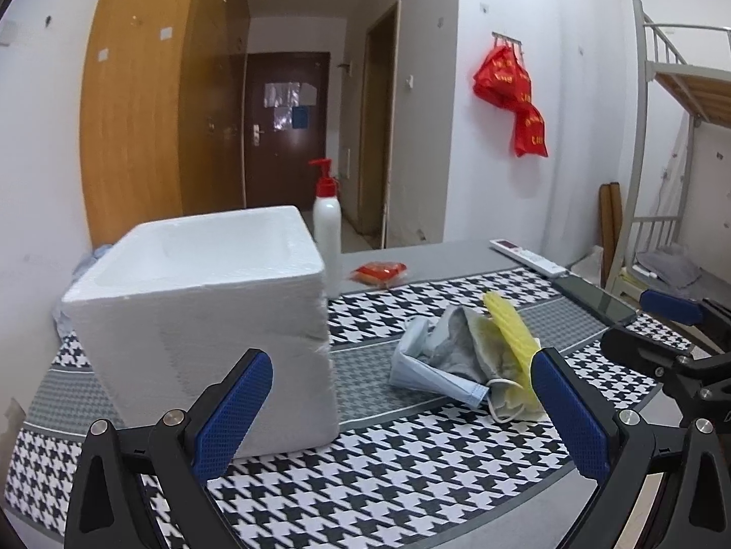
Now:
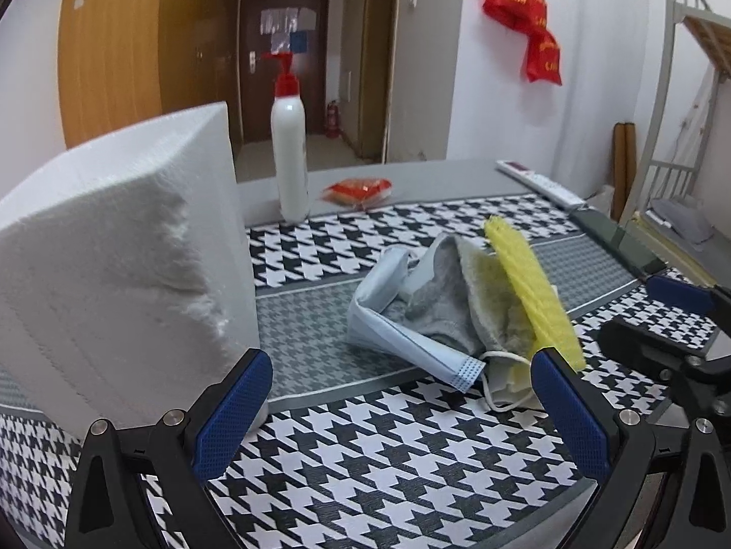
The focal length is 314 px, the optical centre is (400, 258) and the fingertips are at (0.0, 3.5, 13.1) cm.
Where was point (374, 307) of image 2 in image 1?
[412, 356]
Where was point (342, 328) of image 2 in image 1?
[384, 375]
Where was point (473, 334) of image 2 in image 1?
[479, 370]
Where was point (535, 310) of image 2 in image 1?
[520, 351]
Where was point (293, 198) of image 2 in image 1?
[332, 280]
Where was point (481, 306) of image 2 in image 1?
[483, 351]
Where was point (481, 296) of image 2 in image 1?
[483, 345]
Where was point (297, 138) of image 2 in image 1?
[336, 231]
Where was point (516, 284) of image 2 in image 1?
[506, 336]
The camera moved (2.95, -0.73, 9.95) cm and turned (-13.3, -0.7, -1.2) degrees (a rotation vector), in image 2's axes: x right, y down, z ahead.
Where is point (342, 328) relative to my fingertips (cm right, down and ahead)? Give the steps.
In image 1: (384, 375)
Lens distortion: small
Without the rotation = (384, 375) rotated by (13.3, 0.7, 1.2) degrees = (387, 297)
Parallax in x = 387 − 342 = 45 px
Pixels from centre = 387 − 400 = -13 px
Depth = (focal length × move right − pixels from centre × move ahead) / parallax = (314 × 2.95 − (-13) × 9.95) / 45 = (926.3 − (-129.35)) / 45 = 1055.65 / 45 = 23.5 cm
Right of the camera ≈ -4.5 cm
Down from the camera ≈ 5.4 cm
From the fingertips = (right, down, depth) − fingertips = (-4.5, 5.4, 23.5) − (0.0, 3.5, 13.1) = (-4.5, 1.9, 10.4) cm
If I closed now, would that point be between the fingertips? no
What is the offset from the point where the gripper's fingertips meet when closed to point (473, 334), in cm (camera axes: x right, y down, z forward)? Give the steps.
In image 1: (479, 370)
Lens distortion: too large to triangulate
Depth ≈ 19.4 cm
Right of the camera ≈ 4.7 cm
Down from the camera ≈ 4.9 cm
From the fingertips = (right, down, depth) − fingertips = (4.7, 4.9, 19.4) − (0.0, 3.5, 13.1) = (4.7, 1.4, 6.3) cm
If I closed now, would that point be between the fingertips? no
